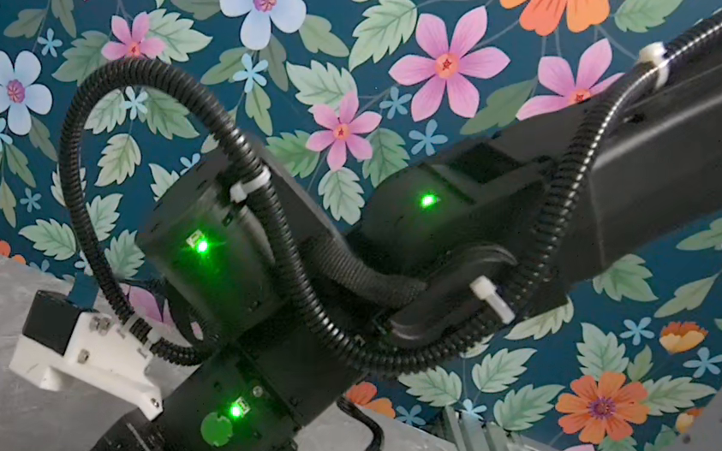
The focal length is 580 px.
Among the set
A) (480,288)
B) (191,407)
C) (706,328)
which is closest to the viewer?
(480,288)

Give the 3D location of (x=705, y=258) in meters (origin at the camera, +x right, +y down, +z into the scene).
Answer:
(0.317, 0.039, 0.705)

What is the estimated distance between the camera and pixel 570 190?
0.247 m

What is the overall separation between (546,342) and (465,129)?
24.5 cm

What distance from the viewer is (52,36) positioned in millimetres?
604

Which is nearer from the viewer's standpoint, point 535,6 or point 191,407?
point 191,407

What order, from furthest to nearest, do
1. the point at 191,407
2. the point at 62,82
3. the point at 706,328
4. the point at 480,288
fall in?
the point at 706,328 → the point at 62,82 → the point at 191,407 → the point at 480,288

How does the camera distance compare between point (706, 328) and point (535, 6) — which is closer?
point (535, 6)

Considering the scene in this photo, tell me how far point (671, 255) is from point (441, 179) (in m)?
0.512

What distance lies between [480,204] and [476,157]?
0.138ft

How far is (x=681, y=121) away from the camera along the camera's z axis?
258mm

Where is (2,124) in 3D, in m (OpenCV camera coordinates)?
(-0.426, -0.121, 0.623)

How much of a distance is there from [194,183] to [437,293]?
0.350 feet

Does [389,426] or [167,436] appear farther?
[389,426]

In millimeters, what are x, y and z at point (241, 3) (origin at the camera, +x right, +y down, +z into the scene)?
(-128, -212, 613)

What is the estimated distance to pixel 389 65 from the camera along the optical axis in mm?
637

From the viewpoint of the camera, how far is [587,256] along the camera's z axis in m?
0.260

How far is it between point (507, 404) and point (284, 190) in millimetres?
580

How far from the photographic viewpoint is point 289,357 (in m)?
0.256

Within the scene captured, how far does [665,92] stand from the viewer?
0.896ft

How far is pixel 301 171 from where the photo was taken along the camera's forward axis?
2.173ft

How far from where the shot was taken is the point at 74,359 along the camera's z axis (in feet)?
0.869

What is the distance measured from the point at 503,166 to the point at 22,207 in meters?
0.607
